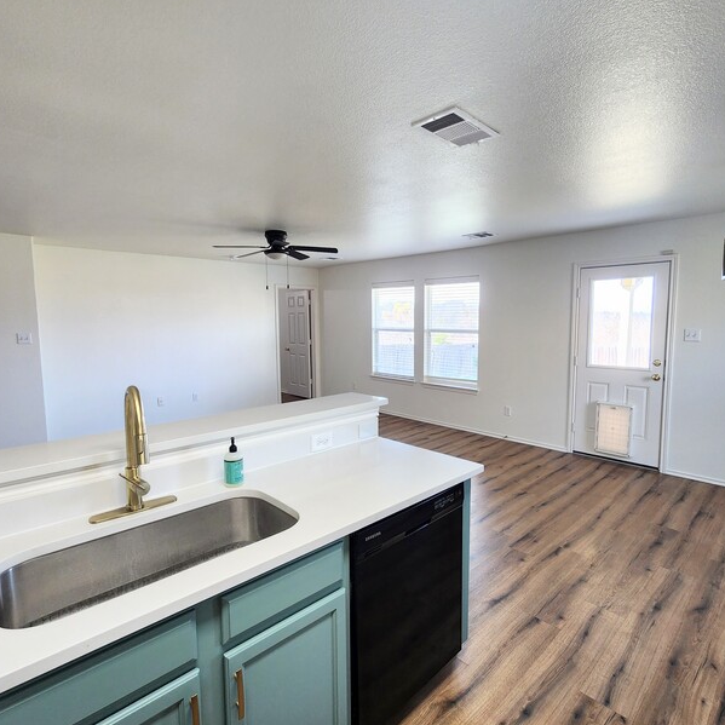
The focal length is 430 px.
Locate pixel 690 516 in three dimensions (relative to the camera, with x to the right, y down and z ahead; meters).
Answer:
(2.49, 1.17, 3.31)

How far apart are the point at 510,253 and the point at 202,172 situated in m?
3.72

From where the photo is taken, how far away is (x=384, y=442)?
7.53ft

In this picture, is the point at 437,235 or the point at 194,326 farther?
the point at 194,326

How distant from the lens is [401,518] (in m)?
1.53

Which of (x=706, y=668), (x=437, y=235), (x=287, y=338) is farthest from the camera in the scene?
(x=287, y=338)

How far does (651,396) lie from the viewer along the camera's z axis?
13.8 ft

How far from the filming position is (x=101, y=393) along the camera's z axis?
17.6 ft

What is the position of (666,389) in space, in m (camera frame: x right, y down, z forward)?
(2.85, 0.25, 4.08)

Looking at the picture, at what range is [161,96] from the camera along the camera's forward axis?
1.73m

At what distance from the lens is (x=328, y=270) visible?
25.0 feet

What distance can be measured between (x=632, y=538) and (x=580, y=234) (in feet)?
9.89

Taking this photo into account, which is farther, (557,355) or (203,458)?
(557,355)

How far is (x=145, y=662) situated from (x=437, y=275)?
218 inches

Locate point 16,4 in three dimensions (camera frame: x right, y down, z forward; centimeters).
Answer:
(-98, -102, 122)

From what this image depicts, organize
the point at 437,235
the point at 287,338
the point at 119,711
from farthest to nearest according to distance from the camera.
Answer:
the point at 287,338
the point at 437,235
the point at 119,711

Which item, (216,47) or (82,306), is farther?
(82,306)

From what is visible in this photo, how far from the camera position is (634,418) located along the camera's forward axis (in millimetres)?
4304

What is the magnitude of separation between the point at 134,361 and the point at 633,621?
224 inches

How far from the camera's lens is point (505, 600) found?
2366 millimetres

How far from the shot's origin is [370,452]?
6.90ft

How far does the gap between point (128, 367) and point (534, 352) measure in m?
5.05

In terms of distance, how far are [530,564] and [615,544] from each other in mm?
696
